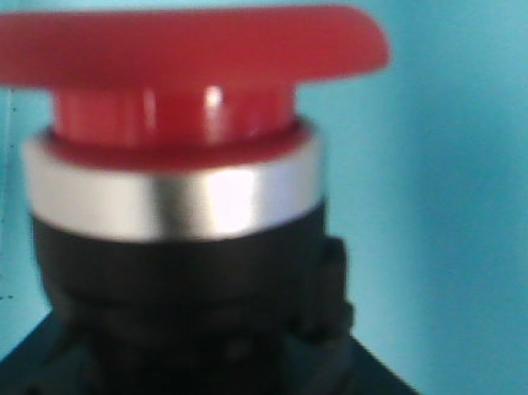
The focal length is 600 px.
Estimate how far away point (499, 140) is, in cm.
23.5
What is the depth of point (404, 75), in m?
0.240
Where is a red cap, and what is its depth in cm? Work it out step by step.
Location: (136, 79)
Edges: (170, 10), (173, 146)
Size in the image = sqrt((173 - 170)^2 + (146 - 10)^2) = 136 px
True size ≈ 1.4 cm
Distance = focal length * true size / size in the image = 600 * 1.4 / 136 = 6.2 cm
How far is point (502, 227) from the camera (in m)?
0.231
